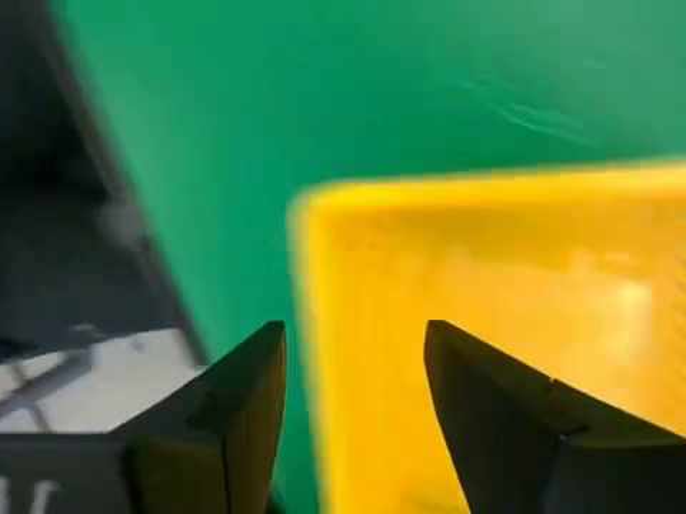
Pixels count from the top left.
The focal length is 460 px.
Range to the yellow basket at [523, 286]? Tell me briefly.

Roughly 18.4 cm.

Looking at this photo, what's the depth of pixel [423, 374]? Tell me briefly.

Its depth is about 20.8 cm.

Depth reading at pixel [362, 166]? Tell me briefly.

Roughly 19.6 cm from the viewpoint.

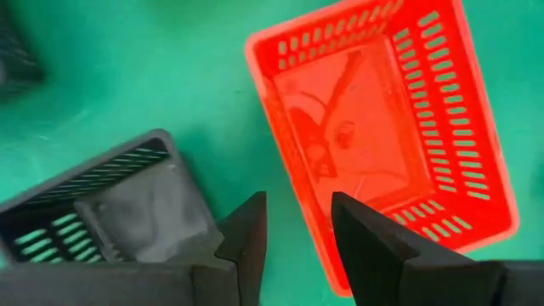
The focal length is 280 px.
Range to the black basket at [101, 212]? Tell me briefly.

Roughly 20.5 cm.

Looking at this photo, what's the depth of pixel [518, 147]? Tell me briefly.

Its depth is about 21.8 cm.

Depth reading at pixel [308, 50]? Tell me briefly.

Roughly 16.8 cm from the viewpoint.

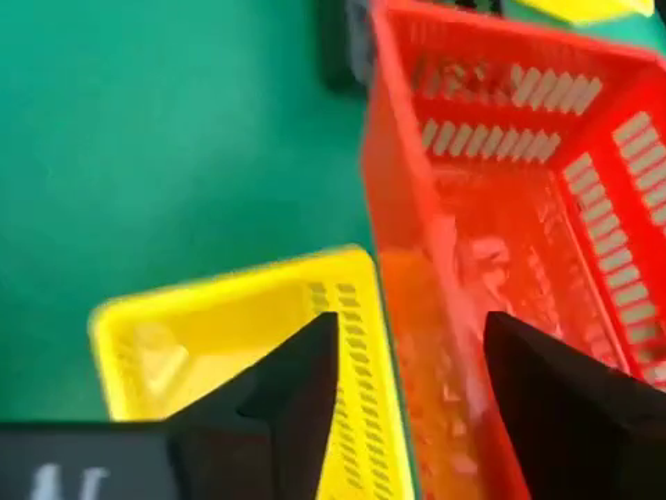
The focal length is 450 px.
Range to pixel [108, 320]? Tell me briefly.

Roughly 15.4 cm.

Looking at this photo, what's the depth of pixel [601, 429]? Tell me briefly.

Its depth is about 5.9 cm.

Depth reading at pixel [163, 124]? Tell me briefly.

Roughly 22.0 cm from the viewpoint.

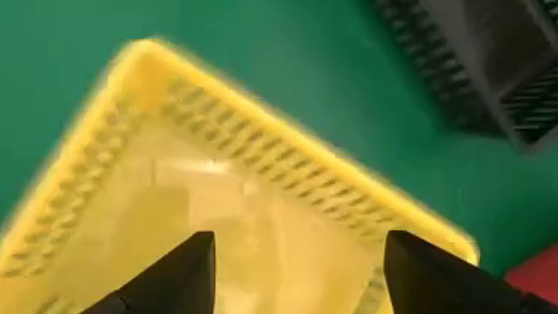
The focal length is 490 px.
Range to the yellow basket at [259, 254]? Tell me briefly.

Roughly 21.6 cm.

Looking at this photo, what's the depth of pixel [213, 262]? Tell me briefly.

Its depth is about 9.5 cm.

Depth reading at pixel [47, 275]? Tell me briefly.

Roughly 19.0 cm from the viewpoint.

